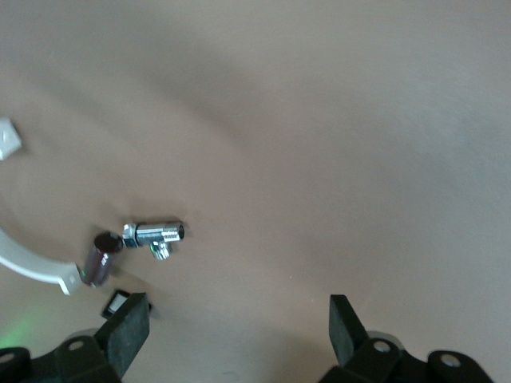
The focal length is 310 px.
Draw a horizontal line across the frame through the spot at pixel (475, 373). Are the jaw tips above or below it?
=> Above.
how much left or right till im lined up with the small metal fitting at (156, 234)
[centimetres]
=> Left: 9.0 centimetres.
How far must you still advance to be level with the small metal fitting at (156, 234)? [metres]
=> 0.144 metres.
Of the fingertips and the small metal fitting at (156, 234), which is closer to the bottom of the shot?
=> The fingertips.
